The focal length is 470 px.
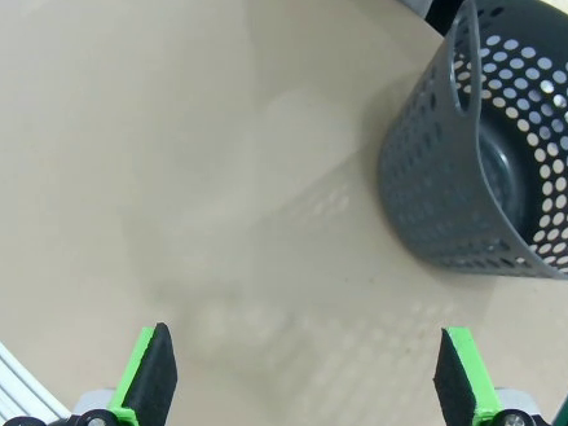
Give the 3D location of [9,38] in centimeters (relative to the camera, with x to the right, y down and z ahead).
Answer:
(-30.5, -19.0, 43.1)

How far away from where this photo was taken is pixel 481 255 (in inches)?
13.38

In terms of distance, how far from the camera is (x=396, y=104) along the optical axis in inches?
19.65

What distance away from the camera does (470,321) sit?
465 mm

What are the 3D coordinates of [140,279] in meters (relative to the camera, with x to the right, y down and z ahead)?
(-0.131, 0.060, 0.412)

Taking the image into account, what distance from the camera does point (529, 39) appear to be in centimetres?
36.0

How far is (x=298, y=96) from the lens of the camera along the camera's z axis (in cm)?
47.8

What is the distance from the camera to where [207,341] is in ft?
1.35

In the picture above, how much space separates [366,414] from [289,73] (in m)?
0.36

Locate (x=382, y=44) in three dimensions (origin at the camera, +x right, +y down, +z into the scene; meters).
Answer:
(0.113, -0.196, 0.512)

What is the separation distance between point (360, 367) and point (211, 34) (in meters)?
0.38

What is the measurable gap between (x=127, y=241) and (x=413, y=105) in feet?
0.92

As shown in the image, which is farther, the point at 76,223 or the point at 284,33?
the point at 284,33

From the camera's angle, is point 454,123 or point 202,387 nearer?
point 454,123

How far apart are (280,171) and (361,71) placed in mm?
152

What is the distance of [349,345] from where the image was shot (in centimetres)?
43.6

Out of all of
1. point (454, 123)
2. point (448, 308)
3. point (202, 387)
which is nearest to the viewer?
point (454, 123)

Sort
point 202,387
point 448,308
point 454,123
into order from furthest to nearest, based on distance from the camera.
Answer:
point 448,308 > point 202,387 > point 454,123

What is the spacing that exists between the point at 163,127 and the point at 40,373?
26.4cm

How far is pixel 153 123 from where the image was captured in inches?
17.45

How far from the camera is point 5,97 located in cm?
41.8

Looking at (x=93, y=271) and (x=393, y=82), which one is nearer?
(x=93, y=271)

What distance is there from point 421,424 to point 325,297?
0.17 meters
